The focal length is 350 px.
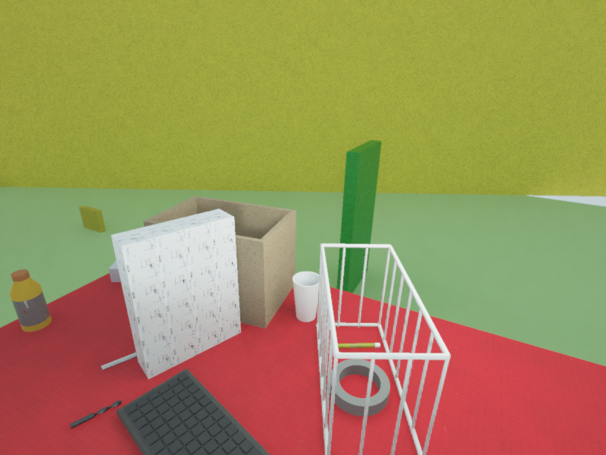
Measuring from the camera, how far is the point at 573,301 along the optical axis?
90.10 inches

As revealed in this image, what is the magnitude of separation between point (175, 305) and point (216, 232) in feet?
0.510

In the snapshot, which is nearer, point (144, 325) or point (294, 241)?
point (144, 325)

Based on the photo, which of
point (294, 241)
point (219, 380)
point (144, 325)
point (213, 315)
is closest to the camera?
point (144, 325)

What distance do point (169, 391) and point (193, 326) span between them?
4.81 inches

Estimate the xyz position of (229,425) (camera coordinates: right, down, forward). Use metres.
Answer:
(-0.119, 0.320, 0.566)

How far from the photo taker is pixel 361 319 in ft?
2.764

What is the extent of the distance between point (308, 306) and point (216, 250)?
263mm

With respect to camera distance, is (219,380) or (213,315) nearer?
(219,380)

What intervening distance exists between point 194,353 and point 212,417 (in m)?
0.167

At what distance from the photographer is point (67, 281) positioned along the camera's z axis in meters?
2.365

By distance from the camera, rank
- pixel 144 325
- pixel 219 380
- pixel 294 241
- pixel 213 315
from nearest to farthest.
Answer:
1. pixel 144 325
2. pixel 219 380
3. pixel 213 315
4. pixel 294 241

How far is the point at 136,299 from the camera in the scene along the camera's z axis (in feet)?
1.960

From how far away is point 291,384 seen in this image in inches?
26.01

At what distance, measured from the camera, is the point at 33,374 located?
668mm

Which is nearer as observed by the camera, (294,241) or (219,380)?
(219,380)

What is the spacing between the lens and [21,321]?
0.766m

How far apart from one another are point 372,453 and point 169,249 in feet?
1.526

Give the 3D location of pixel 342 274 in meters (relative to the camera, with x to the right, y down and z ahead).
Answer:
(0.085, 0.101, 0.760)

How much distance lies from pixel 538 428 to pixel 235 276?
0.602 meters

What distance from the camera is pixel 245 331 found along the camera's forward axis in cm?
79.3

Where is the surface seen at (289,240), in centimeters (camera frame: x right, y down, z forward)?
(-3.3, 3.1, 87.7)

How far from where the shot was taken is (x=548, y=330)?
2.018 m
